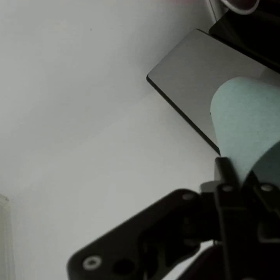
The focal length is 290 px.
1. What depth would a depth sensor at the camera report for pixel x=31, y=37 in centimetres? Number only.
65.2
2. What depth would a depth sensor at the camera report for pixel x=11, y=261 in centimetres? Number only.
73.8
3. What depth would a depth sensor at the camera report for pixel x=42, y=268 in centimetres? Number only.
70.9
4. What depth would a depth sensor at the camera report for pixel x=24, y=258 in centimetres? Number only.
74.6
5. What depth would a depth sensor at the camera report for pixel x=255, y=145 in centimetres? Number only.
13.7
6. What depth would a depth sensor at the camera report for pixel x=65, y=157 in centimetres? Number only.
87.2
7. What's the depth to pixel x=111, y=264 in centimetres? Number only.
8.6
